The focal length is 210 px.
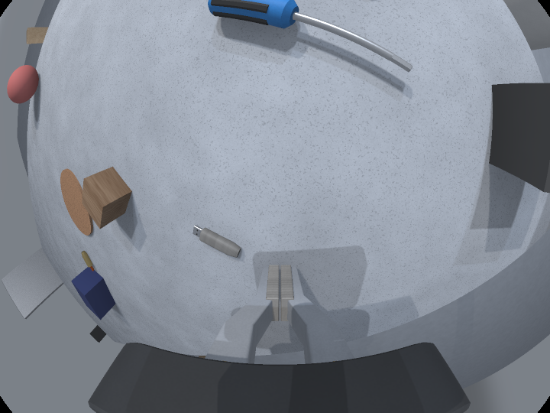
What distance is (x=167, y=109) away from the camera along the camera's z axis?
11.0 cm

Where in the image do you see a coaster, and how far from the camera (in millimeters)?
(75, 202), 188 millimeters

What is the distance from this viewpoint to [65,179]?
0.18m

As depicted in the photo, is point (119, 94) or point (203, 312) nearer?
point (119, 94)

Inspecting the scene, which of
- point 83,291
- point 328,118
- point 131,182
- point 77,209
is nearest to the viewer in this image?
point 328,118

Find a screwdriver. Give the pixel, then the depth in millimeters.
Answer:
[287, 17], 64 millimeters

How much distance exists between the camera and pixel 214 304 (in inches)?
7.09

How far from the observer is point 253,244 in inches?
5.30

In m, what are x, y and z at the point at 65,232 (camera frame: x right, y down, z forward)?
(-0.421, 0.051, 0.263)

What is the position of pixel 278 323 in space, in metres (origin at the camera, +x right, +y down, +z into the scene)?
(0.003, 0.106, 0.168)

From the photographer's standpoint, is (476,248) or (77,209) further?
(77,209)

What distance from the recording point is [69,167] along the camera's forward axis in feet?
0.56

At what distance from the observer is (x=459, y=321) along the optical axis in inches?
34.93

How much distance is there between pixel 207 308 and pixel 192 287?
31 millimetres

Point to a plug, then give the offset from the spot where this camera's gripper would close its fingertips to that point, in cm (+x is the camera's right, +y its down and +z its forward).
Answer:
[217, 241], offset (-4.2, -2.2, 0.2)

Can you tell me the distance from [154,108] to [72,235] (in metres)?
0.34

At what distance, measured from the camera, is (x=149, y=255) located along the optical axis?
0.18 metres

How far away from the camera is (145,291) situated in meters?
0.22

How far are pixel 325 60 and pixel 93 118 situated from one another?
7.85 inches

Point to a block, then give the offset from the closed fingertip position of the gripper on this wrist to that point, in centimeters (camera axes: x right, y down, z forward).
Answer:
[105, 196], offset (-13.6, -5.4, -0.6)

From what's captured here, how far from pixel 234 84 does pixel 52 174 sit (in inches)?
14.43
